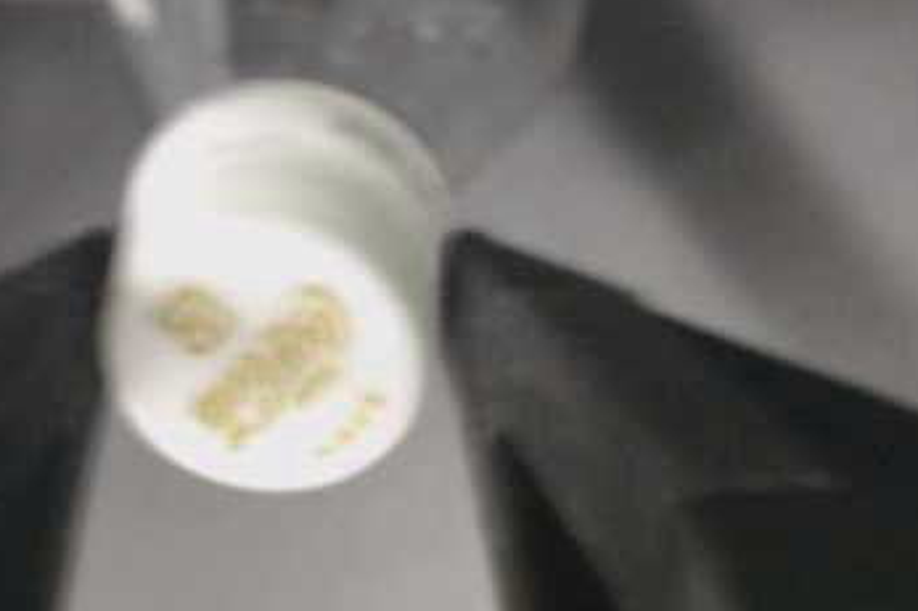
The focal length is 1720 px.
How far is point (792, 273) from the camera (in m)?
0.37
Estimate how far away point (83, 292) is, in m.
0.14
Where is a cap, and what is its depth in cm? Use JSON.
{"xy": [271, 308], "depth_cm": 15.9}
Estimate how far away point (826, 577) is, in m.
0.08
